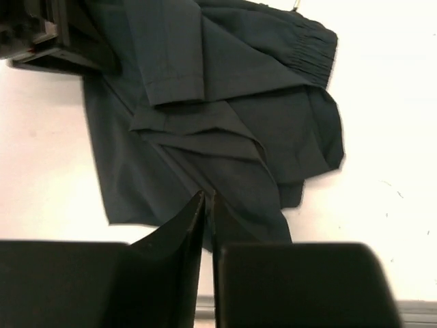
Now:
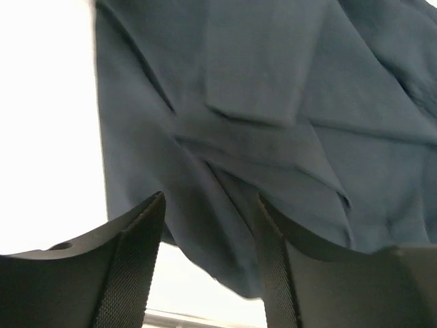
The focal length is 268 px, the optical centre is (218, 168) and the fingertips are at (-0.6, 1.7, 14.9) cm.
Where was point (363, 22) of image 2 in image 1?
[235, 30]
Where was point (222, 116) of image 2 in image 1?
[161, 110]
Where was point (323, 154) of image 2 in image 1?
[234, 115]
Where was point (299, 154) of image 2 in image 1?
[218, 120]
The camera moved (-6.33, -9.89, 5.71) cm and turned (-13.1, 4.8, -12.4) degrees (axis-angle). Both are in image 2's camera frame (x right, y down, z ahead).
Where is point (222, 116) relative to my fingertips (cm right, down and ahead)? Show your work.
Match in image 1: (161, 110)
Lens distortion: small
Without the rotation = (161, 110) rotated by (13.1, -4.8, 12.4) degrees = (154, 24)
Shift in y = 24 - 116 = -92 px
Pixels from centre = 24 - 168 = -144 px
Depth = (focal length * move down - pixels from centre * move ahead) / shift = (268 * (-9.89) - (-144) * 5.71) / (-92) = (-2650.52 - (-822.24)) / (-92) = -1828.28 / (-92) = 19.9 cm
Right of the camera = (x - centre x) * depth / focal length = (222 - 218) * 19.9 / 268 = 0.3 cm
Down from the camera = (y - centre y) * depth / focal length = (116 - 168) * 19.9 / 268 = -3.9 cm
From the fingertips = (right, down, depth) - fingertips = (0.3, -3.9, 19.9) - (-0.6, 1.7, 14.9) = (0.9, -5.6, 5.0) cm
Between the fingers? no
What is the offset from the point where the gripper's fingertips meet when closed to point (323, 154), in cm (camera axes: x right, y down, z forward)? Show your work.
Match in image 1: (234, 115)
Lens distortion: small
Without the rotation = (234, 115) rotated by (13.1, -4.8, 12.4) degrees = (231, 51)
Shift in y = 51 - 154 = -103 px
Pixels from centre = 51 - 168 = -117 px
Depth = (focal length * move down - pixels from centre * move ahead) / shift = (268 * (-9.89) - (-117) * 5.71) / (-103) = (-2650.52 - (-668.07)) / (-103) = -1982.45 / (-103) = 19.2 cm
Right of the camera = (x - centre x) * depth / focal length = (323 - 218) * 19.2 / 268 = 7.5 cm
Down from the camera = (y - centre y) * depth / focal length = (154 - 168) * 19.2 / 268 = -1.0 cm
From the fingertips = (right, down, depth) - fingertips = (7.5, -1.0, 19.2) - (-0.6, 1.7, 14.9) = (8.1, -2.7, 4.3) cm
Between the fingers? no
